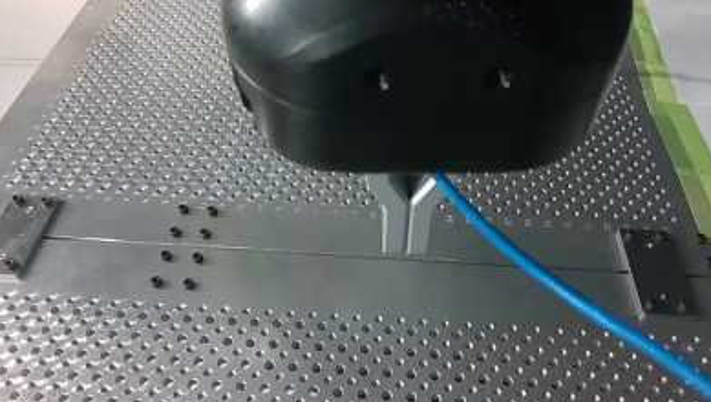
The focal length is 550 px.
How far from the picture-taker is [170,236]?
557 mm

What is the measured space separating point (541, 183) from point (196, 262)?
14.67 inches

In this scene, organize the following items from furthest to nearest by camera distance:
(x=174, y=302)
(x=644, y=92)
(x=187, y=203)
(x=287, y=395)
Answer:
(x=644, y=92), (x=187, y=203), (x=174, y=302), (x=287, y=395)

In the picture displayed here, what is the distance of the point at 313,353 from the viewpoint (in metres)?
0.473

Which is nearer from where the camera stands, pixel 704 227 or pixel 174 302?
pixel 174 302

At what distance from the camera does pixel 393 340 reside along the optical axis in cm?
48.1

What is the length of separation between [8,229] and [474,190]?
47.6 centimetres

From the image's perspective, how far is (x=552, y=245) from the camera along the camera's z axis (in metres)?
0.551

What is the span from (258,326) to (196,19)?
20.68 inches

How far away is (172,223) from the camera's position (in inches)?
22.38

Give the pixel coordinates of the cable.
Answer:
(563, 291)

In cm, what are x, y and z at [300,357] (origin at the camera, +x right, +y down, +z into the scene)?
(-4.7, 13.3, 47.0)

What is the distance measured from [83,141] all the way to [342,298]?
1.212ft

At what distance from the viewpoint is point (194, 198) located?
1.941 feet

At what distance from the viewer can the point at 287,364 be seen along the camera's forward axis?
466 millimetres

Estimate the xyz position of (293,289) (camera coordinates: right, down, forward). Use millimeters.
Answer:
(-58, 83, 516)

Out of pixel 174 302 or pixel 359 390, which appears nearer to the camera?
pixel 359 390

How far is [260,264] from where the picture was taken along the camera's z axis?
1.755 ft
